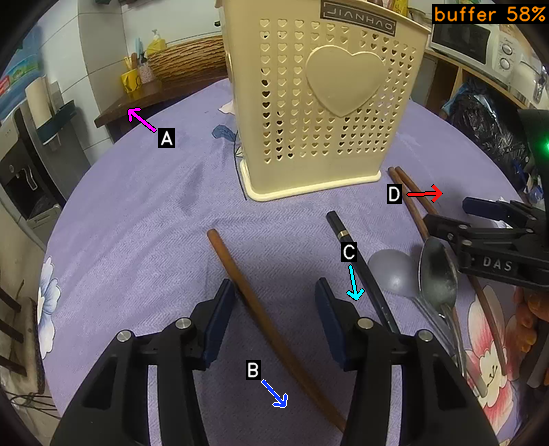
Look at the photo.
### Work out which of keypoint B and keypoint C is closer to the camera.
keypoint B

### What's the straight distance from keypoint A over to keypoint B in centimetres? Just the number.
80.6

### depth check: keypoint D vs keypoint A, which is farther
keypoint A

